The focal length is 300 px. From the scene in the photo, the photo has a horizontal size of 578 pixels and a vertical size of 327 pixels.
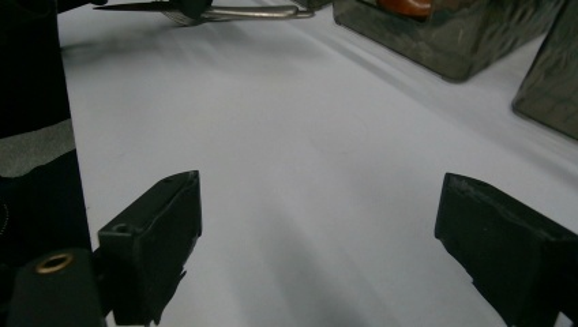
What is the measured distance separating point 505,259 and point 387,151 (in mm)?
121

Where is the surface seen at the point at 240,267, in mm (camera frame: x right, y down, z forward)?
(-25, 54, 152)

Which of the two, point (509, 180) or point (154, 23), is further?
point (154, 23)

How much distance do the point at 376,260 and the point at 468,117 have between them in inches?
4.53

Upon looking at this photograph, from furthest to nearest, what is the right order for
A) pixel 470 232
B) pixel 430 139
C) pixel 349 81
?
pixel 349 81 > pixel 430 139 > pixel 470 232

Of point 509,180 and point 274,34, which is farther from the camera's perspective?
point 274,34

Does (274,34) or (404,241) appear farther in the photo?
(274,34)

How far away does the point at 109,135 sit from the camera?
243 millimetres

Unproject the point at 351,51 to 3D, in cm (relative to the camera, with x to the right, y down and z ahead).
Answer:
(5.5, -9.9, 25.9)

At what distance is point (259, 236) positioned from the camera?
0.530 feet

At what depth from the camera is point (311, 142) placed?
19.9 centimetres

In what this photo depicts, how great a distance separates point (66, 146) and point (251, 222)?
1.437 meters

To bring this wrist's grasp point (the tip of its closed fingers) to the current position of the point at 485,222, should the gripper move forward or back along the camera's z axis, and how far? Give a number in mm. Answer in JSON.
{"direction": "back", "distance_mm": 40}

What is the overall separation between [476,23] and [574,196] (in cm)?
11.1

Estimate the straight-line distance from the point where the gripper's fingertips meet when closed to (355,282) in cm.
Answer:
6.0

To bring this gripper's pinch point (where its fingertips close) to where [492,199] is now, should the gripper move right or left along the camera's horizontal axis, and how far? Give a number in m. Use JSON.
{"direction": "right", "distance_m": 0.041}

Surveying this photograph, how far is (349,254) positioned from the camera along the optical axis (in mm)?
147

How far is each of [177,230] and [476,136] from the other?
0.178m

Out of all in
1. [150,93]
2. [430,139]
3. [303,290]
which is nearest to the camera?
[303,290]

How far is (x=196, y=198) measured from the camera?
0.087 meters

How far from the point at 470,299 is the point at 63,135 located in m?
1.602

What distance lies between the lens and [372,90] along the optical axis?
22.1 centimetres

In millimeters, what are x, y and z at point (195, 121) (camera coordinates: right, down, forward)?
(-74, -33, 235)

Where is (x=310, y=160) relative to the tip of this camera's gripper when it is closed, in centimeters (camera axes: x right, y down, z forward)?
(0.5, -0.9, 7.7)

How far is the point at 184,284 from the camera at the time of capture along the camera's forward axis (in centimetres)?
15.2

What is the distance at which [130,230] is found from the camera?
0.202 feet

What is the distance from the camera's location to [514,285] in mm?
64
